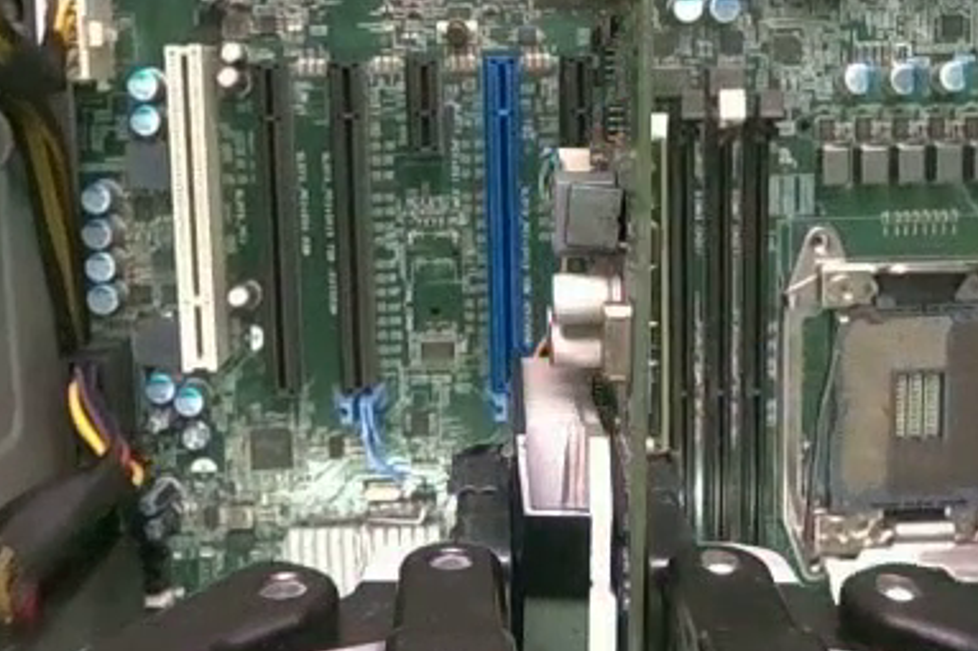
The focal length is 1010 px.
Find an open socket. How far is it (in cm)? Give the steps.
Location: (920, 396)
Opposite edges: (917, 261), (917, 539)
Size in the image = 539 - 261 = 278 px
Physical size ≈ 8.0 cm
Distance from the camera = focal length × physical size / size in the image = 1010 × 8.0 / 278 = 29.1 cm
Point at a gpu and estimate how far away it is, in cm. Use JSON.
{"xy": [563, 511], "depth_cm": 12.1}
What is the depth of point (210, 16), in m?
0.268
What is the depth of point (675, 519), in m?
0.123
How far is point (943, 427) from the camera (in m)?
0.282
